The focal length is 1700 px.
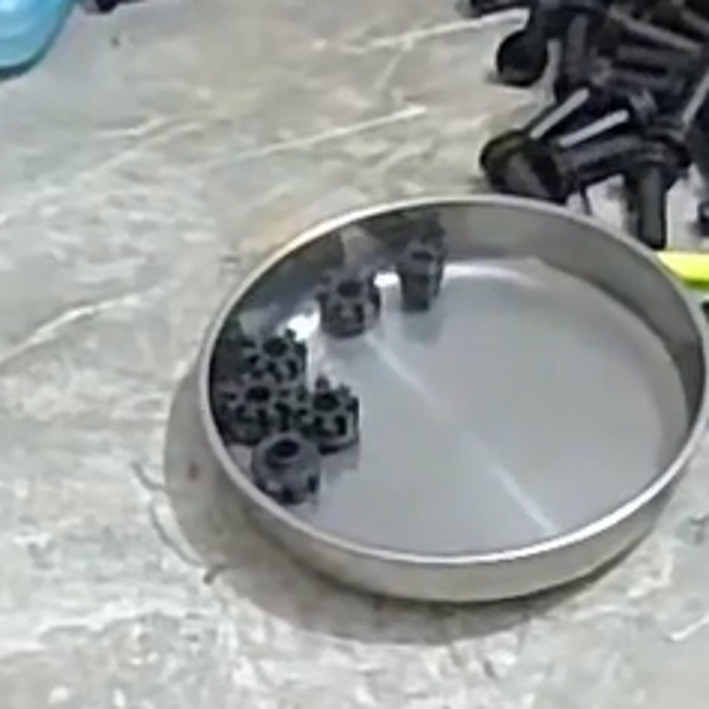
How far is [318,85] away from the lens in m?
0.613

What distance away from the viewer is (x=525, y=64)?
1.977 feet

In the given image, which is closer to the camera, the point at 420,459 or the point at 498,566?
the point at 498,566

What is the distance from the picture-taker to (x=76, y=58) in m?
0.631

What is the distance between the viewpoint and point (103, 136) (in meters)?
0.599

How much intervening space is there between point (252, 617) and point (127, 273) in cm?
14.3

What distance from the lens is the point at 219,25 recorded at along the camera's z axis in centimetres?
64.2

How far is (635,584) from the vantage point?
1.482 feet

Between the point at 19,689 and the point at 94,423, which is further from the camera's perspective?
the point at 94,423

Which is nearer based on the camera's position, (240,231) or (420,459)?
(420,459)

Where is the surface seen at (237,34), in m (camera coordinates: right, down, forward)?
(-0.044, -0.119, 0.637)

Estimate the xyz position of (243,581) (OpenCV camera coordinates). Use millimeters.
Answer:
(-30, 62, 459)

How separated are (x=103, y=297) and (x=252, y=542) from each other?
11.3 centimetres

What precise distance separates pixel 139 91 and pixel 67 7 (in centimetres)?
5.3

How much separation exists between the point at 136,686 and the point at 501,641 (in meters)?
0.095

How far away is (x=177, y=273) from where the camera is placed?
0.546 meters

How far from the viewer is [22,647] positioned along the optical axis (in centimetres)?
44.9

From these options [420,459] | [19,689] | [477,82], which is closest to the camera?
[19,689]

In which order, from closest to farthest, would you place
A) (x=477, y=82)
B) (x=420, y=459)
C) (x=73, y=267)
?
(x=420, y=459), (x=73, y=267), (x=477, y=82)

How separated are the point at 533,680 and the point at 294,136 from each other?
9.28 inches

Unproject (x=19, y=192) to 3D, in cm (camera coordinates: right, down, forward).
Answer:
(-11.4, -5.5, 58.0)

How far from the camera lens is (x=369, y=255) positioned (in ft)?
1.811

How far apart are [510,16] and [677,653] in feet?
0.914
